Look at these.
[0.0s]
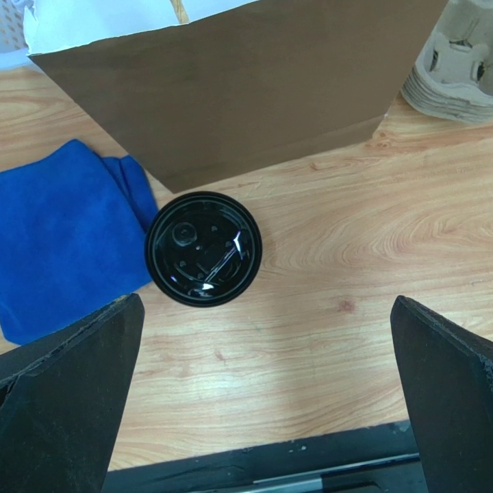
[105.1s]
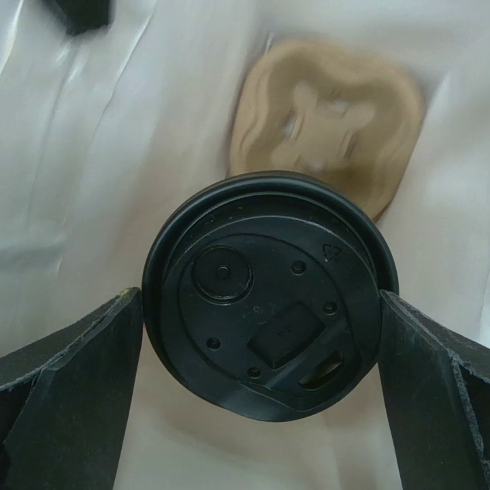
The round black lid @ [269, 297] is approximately 8 cm in width.
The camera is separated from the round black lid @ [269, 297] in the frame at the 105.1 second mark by 14 cm.
